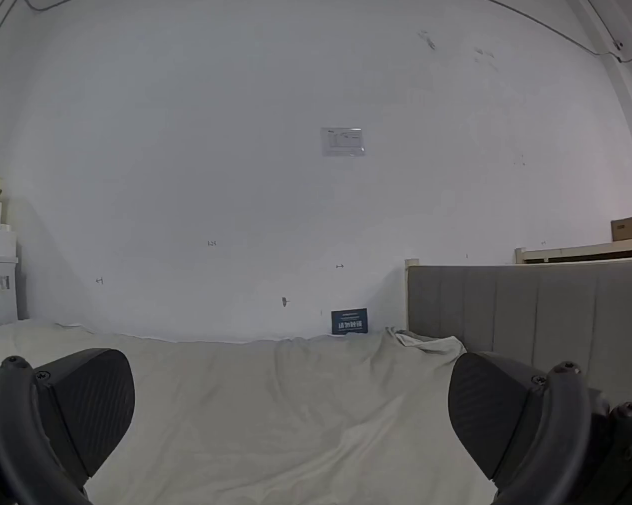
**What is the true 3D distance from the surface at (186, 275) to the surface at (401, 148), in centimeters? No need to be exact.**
Roughly 131 cm.

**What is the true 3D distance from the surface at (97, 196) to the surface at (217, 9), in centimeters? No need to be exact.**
Roughly 141 cm.

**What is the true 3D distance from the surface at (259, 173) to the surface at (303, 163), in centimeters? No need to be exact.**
Roughly 23 cm.

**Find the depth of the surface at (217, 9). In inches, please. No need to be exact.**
51 in from the camera.

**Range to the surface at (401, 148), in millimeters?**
Its depth is about 1451 mm.

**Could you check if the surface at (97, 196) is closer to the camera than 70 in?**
yep

